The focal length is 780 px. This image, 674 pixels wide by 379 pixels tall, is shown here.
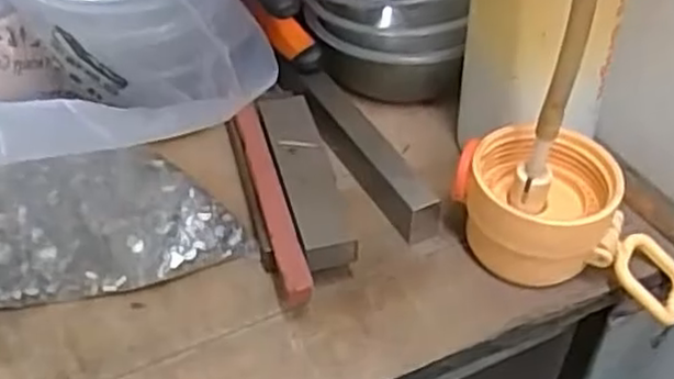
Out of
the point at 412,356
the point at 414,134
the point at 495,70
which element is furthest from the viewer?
the point at 414,134

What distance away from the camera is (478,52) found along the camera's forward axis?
15.28 inches

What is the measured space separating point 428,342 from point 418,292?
0.03 metres

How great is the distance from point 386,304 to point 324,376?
0.05m

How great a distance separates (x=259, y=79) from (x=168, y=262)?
0.12 m

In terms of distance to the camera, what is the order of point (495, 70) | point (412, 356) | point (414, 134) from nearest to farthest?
point (412, 356) < point (495, 70) < point (414, 134)

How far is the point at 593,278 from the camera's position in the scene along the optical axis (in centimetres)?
36.2

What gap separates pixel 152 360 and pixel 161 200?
0.262 ft

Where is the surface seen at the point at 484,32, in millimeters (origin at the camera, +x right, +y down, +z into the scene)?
(72, -76, 381)

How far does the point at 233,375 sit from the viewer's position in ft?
1.09

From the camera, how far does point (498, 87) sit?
14.85 inches

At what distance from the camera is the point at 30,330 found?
0.34m

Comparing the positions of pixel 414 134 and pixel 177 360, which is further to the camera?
pixel 414 134

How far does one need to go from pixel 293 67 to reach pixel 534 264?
179 mm

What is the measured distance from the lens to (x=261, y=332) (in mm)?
346

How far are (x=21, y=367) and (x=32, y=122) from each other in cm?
12.3

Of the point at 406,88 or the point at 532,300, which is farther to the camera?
the point at 406,88

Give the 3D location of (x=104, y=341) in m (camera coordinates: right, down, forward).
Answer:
(-0.102, 0.066, 0.338)

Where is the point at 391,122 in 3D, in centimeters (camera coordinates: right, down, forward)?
(3.1, -3.9, 45.4)

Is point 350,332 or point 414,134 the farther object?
point 414,134

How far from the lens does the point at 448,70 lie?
42.6 cm

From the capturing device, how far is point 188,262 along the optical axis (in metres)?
0.36

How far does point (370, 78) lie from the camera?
1.444ft
